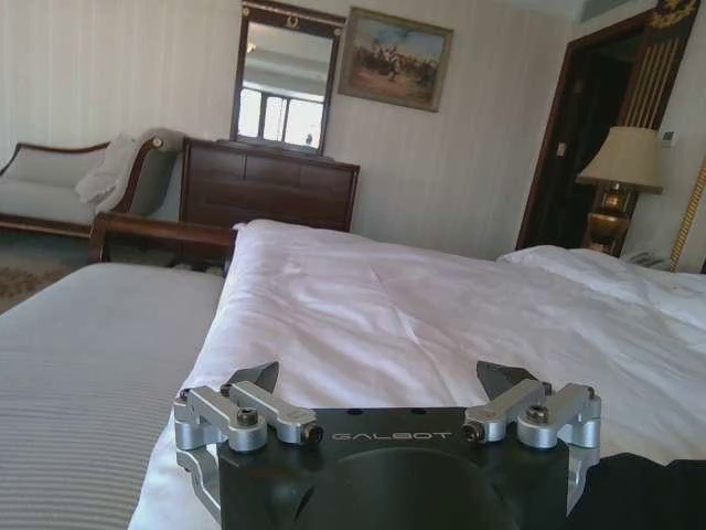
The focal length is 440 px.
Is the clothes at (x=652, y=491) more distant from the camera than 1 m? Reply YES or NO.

NO

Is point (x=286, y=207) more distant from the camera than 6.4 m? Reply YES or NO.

NO

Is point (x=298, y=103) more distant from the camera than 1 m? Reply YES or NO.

YES

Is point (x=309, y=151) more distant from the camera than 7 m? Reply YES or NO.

NO

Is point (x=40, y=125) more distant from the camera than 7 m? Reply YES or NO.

NO

